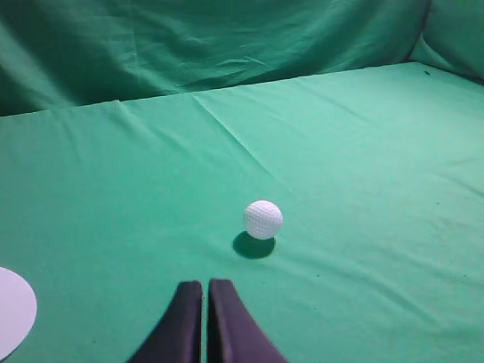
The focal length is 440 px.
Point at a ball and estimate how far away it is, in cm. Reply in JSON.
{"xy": [263, 215], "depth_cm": 43.8}
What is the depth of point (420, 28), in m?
0.965
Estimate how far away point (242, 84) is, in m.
0.872
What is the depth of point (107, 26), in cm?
71.9
